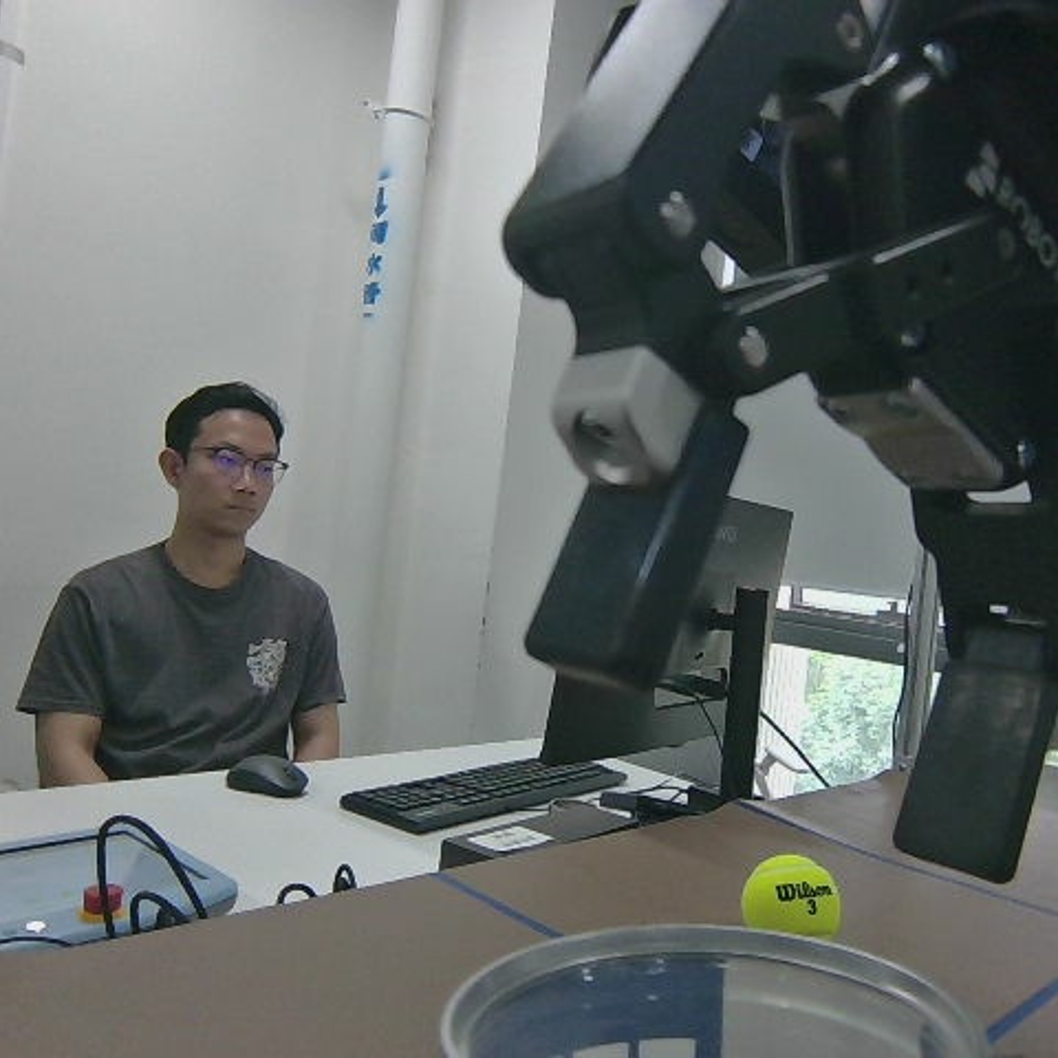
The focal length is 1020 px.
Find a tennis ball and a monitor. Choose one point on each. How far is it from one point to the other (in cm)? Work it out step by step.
Tennis ball: pixel (790, 891), depth ≈ 69.7 cm
Monitor: pixel (715, 693), depth ≈ 128.9 cm
Gap in the image plane ≈ 4.3 cm
Depth gap = 128.9 - 69.7 = 59.2 cm
Distance = √(gap in the image plane² + depth gap²) = √(4.3² + 59.2²) = 59.4 cm
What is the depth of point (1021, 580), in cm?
19.1
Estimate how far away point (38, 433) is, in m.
2.207
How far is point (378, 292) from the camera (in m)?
2.496
